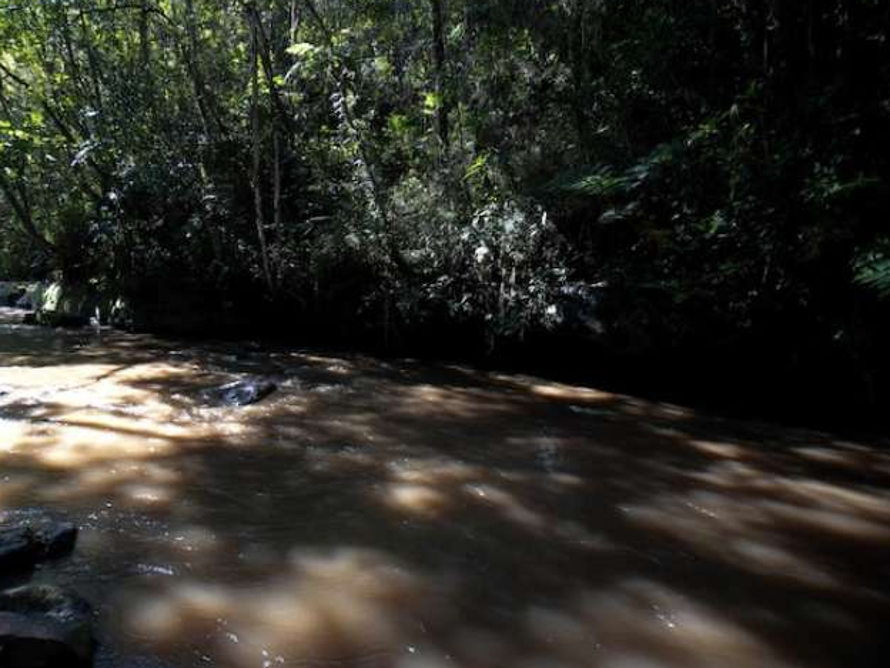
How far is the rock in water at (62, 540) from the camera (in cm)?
355.4
